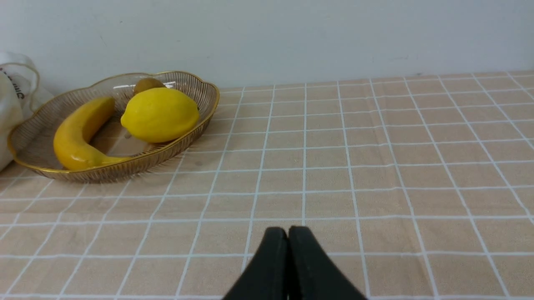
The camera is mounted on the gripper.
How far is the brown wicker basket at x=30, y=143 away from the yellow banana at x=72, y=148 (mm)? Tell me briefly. roughly 77 mm
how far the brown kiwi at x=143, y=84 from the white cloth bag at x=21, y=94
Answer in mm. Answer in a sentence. I get 150 mm.
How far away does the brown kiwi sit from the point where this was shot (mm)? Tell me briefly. 504 mm.
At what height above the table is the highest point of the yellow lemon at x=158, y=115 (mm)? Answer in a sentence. It reaches 62 mm.
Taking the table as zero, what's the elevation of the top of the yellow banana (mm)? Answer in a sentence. It reaches 34 mm.
